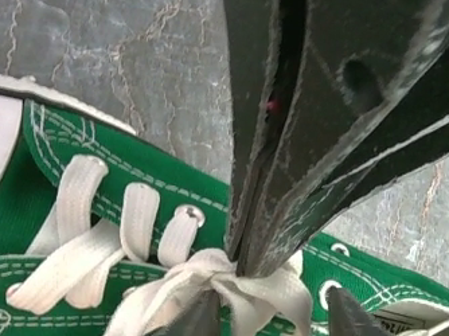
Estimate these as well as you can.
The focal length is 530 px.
**Question:** How far is the shoe in front of your fingers, counting only the gripper's forward direction?
**Answer:** 2.0 centimeters

**Question:** In this wrist-cam shot, is the shoe right of the fingers? Answer yes or no.
**Answer:** no

